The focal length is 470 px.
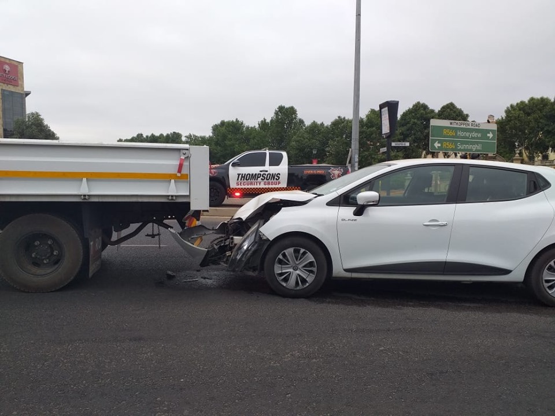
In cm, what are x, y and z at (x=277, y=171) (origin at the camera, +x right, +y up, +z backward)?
(-1, 125, -1616)

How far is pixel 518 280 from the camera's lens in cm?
531

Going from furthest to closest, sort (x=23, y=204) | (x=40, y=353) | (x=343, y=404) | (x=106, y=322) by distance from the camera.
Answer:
(x=23, y=204)
(x=106, y=322)
(x=40, y=353)
(x=343, y=404)

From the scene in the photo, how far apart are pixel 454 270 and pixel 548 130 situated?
118 feet

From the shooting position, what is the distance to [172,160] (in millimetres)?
5422

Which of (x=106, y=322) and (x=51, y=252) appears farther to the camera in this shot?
(x=51, y=252)

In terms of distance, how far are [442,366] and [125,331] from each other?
282 centimetres

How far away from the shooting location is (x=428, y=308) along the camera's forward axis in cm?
521

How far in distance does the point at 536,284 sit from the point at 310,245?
2.57 meters

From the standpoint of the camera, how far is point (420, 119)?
146 feet

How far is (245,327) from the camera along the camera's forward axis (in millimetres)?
4492

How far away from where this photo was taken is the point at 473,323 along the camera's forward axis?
4730mm

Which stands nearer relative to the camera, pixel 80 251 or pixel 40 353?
pixel 40 353

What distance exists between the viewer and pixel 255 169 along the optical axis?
52.6ft

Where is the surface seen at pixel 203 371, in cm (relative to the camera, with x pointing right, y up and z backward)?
(-56, -125, -356)

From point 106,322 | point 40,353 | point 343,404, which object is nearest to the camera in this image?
point 343,404

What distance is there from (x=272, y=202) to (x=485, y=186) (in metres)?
2.50

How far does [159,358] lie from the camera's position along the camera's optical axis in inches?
148

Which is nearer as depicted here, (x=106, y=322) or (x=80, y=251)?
(x=106, y=322)

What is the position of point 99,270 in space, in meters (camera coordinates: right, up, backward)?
(-2.60, -0.91, -6.82)

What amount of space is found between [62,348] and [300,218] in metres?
2.71

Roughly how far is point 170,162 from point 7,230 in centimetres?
208

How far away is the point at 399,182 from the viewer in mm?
5484
